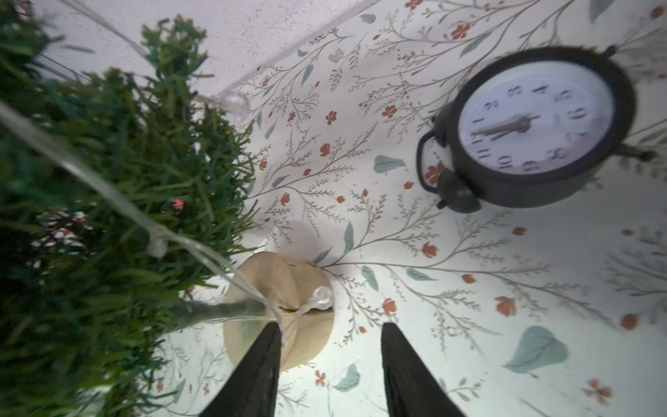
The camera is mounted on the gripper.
[INFO] side offset from the gripper to the black alarm clock: right by 12.5cm
[INFO] the black alarm clock ahead of fingertips along the tool axis: 8.8cm
[INFO] fingers-to-black alarm clock vertical offset, tool frame: up by 6.4cm
